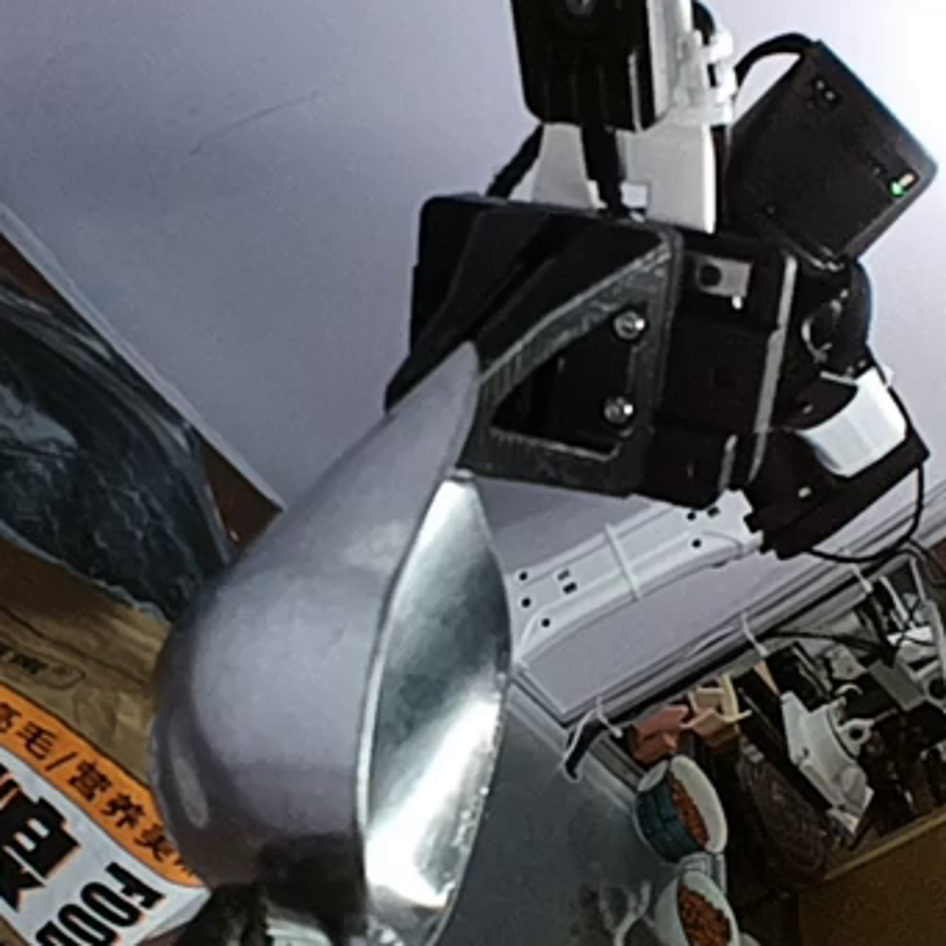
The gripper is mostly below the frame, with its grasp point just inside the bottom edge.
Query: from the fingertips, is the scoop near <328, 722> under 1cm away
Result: no
